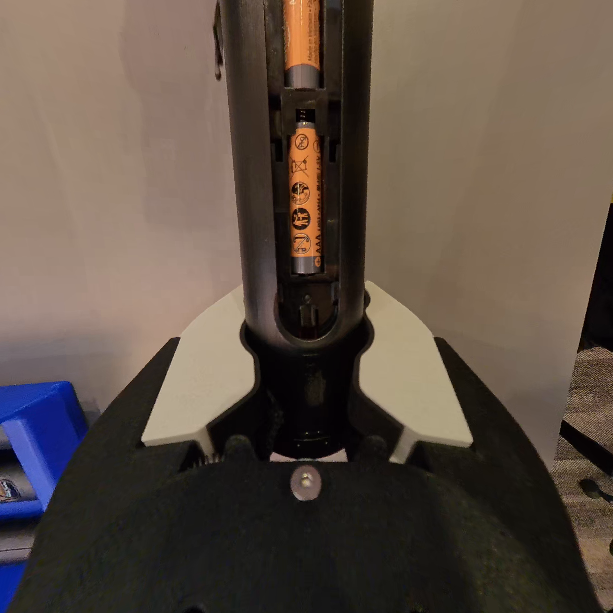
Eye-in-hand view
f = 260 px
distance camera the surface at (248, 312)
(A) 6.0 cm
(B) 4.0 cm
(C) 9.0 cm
C

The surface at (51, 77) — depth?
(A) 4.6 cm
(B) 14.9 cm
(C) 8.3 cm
B

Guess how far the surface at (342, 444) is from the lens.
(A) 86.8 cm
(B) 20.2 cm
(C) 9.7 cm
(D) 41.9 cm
C

